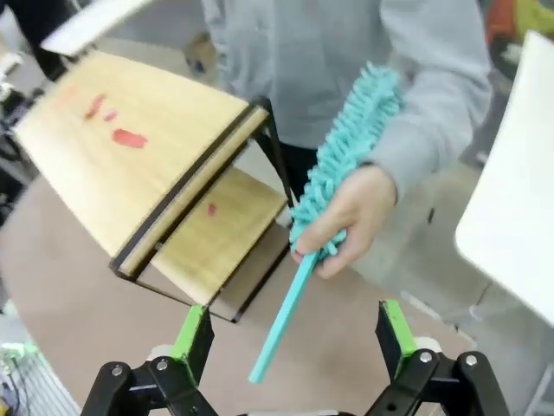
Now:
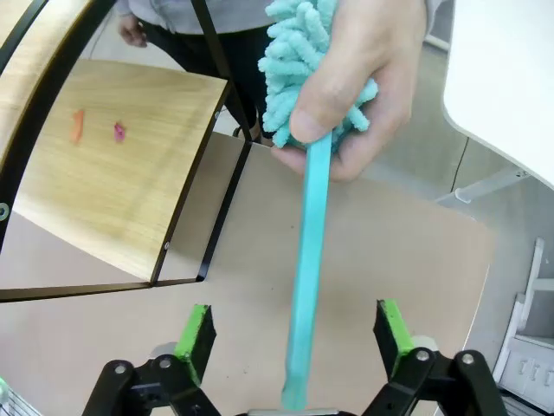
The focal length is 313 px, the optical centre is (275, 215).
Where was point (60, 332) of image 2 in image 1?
[111, 327]
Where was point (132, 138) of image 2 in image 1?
[219, 216]
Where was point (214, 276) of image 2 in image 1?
[244, 323]
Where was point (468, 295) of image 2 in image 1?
hidden
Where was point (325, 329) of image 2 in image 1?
[313, 383]
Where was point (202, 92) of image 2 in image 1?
[270, 201]
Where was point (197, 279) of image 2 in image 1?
[232, 321]
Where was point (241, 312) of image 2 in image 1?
[255, 353]
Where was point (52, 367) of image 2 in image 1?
[92, 350]
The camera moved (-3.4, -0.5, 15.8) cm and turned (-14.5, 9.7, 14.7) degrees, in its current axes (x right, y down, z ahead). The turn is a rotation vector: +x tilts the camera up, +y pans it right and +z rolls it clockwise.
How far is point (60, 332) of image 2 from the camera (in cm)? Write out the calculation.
In image 1: (111, 327)
Lens distortion: too large to triangulate
Estimated depth: about 41.0 cm
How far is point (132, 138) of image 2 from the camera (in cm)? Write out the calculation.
In image 1: (219, 216)
Lens distortion: too large to triangulate
Estimated depth: about 27.6 cm
